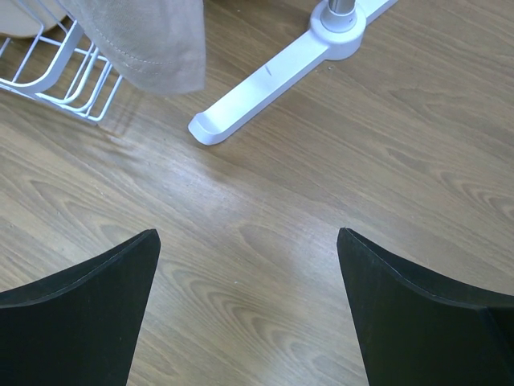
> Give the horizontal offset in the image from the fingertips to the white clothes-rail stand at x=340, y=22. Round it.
9 centimeters to the right
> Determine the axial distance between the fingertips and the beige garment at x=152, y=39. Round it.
8 centimeters
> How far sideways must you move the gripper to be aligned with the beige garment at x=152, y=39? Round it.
5 centimeters to the left
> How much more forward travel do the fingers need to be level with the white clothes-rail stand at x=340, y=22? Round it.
24 centimeters
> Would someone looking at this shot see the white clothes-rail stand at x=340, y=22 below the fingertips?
no
